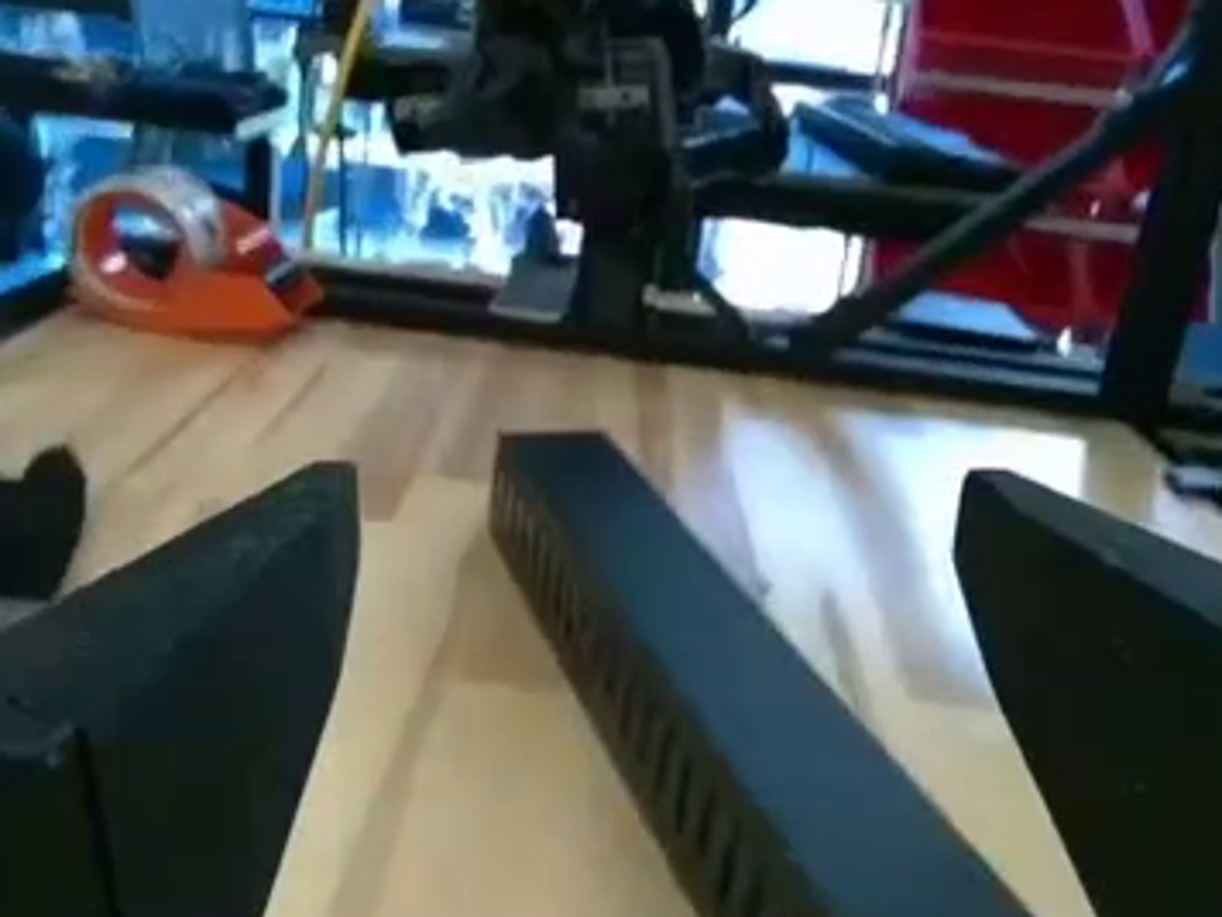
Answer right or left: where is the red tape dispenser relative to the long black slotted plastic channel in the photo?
left
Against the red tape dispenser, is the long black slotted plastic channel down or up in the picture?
down
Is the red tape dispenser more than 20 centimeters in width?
no
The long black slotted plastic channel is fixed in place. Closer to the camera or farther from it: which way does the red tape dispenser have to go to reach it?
closer
